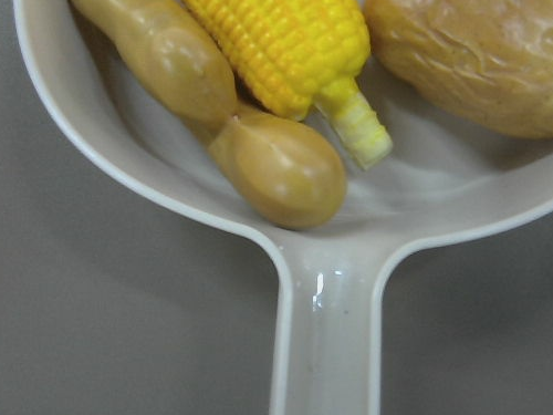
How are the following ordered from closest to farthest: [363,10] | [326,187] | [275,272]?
1. [326,187]
2. [363,10]
3. [275,272]

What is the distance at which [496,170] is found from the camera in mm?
214

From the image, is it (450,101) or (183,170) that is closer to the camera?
(450,101)

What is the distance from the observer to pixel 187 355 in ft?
0.701

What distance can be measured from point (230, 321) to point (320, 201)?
72 millimetres

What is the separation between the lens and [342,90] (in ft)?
0.603

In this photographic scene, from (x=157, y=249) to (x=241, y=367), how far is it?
60 millimetres

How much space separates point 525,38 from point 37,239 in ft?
0.658

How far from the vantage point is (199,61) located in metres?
0.175

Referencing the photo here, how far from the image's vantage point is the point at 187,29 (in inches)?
7.03

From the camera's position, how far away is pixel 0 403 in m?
0.214

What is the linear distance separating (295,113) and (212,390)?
0.386 ft

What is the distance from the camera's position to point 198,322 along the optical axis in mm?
214

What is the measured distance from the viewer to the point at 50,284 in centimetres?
21.6

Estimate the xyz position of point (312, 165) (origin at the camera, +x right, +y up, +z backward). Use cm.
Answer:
(1.2, 1.4, -17.1)

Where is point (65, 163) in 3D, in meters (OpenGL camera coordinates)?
(-0.086, 0.018, -0.218)

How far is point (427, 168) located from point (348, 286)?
69 mm

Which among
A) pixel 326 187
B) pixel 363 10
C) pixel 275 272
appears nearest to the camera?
pixel 326 187

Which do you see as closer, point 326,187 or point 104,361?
point 326,187

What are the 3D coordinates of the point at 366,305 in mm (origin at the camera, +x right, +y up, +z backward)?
(31, -34, -176)

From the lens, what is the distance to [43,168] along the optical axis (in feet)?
0.714

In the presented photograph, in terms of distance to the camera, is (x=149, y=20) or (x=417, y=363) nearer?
(x=149, y=20)
